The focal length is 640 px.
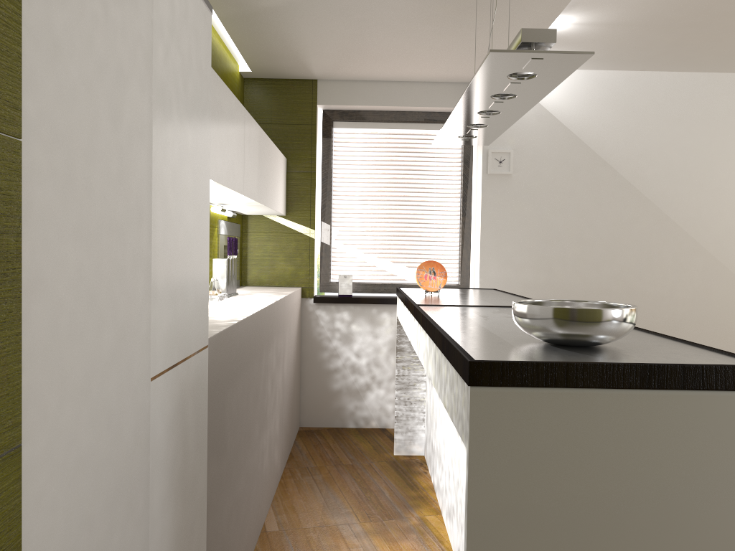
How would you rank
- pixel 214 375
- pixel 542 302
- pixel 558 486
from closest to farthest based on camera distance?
pixel 558 486
pixel 542 302
pixel 214 375

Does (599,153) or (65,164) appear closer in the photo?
(65,164)

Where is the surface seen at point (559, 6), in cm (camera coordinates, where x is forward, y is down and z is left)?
(333, -141, -100)

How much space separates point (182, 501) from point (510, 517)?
2.85 ft

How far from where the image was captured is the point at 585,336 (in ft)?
5.01

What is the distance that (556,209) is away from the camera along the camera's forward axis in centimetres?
477

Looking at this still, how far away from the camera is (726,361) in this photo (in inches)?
55.8

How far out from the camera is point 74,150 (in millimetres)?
1017

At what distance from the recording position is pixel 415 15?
3495mm

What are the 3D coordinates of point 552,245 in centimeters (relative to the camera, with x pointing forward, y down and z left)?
(479, -22, -139)

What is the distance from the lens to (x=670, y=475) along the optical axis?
1344 mm

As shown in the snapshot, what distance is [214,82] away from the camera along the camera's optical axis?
99.0 inches

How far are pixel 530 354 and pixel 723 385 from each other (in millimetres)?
397

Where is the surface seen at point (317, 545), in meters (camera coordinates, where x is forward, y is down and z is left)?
(2.94, 1.25, 0.23)

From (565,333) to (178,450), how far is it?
1.02 meters

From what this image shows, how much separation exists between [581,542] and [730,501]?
1.07 feet

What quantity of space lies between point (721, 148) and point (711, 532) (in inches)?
165

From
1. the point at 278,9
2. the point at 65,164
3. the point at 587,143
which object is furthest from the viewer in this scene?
the point at 587,143

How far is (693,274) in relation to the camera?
480cm

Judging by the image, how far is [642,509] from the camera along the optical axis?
53.0 inches

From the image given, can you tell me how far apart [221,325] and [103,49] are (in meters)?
1.31

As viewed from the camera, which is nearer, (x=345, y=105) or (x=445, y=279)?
(x=445, y=279)

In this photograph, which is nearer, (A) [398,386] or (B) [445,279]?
(B) [445,279]
